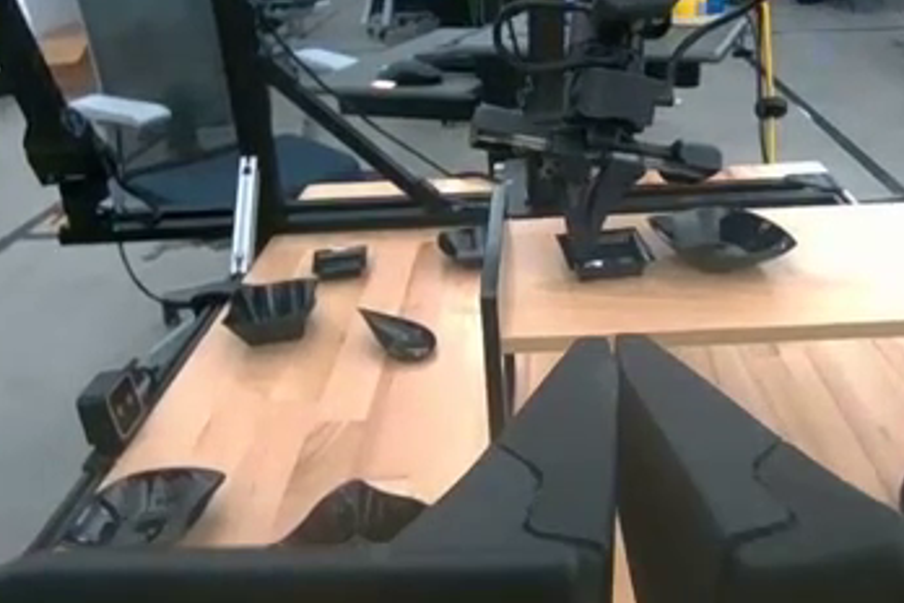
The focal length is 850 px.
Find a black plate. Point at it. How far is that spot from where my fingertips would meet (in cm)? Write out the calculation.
Where the fingertips would meet: pixel (621, 370), depth ≈ 10.9 cm
Black plate: pixel (726, 237), depth ≈ 60.7 cm
Forward = object depth - fingertip depth = 60.7 - 10.9 = 49.8 cm
Right of the fingertips ≈ 12.3 cm
Down from the fingertips ≈ -1.0 cm
Distance = sqrt(forward^2 + right^2 + down^2) = sqrt(49.8^2 + 12.3^2 + (-1.0)^2) = 51.3 cm
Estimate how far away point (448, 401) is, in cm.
72.1
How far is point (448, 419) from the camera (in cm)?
69.8
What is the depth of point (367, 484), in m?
0.580
